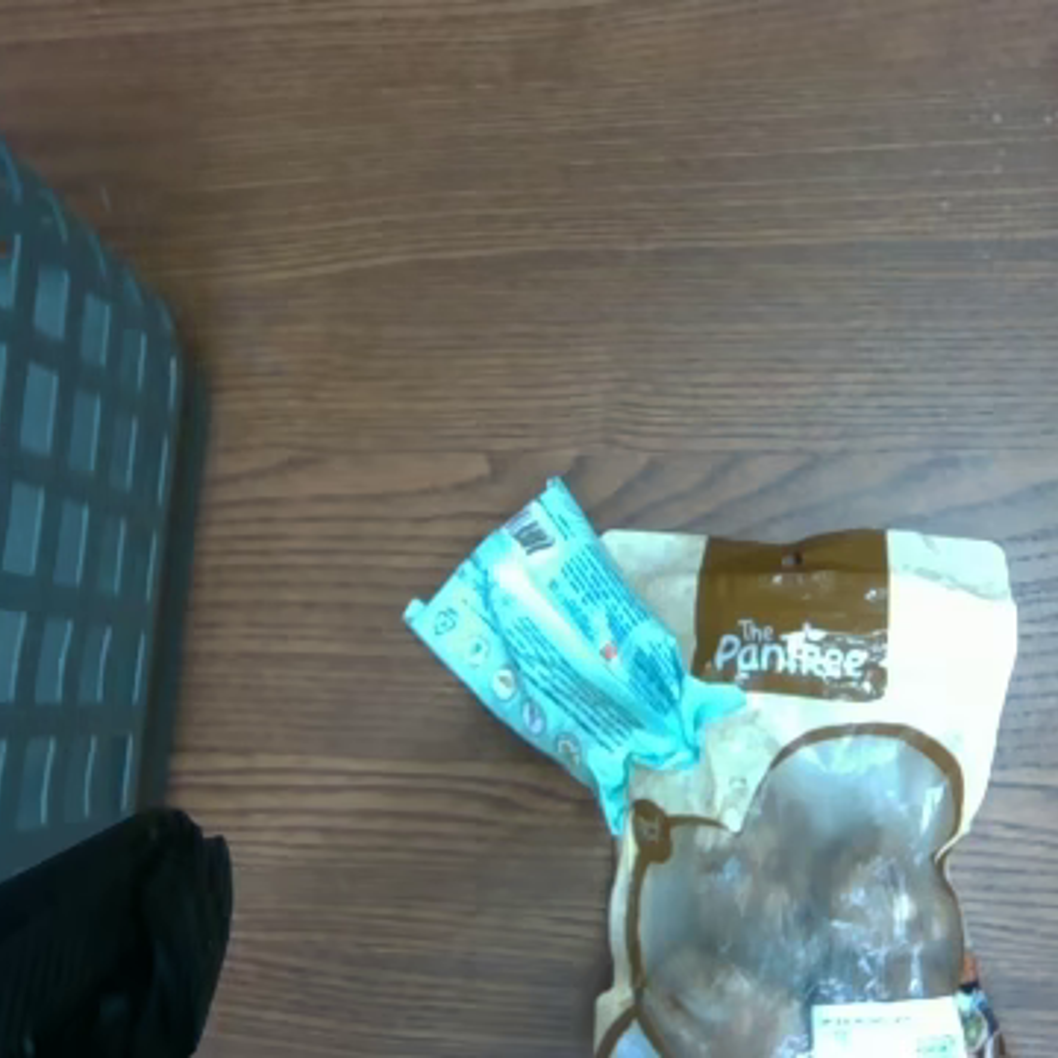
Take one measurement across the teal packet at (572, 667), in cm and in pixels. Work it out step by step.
Physical size: about 6.4 cm
Edges: (508, 725), (643, 606)
Size in pixels = sqrt((643 - 508)^2 + (725 - 606)^2) = 180 px
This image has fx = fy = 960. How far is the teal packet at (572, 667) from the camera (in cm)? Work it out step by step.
Depth = focal length * physical size / size in pixels = 960 * 6.4 / 180 = 34.1 cm
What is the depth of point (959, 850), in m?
0.34
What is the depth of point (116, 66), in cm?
44.4
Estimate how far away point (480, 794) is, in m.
0.36
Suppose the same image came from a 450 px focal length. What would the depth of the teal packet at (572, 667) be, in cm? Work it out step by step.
Depth = focal length * physical size / size in pixels = 450 * 6.4 / 180 = 16.0 cm
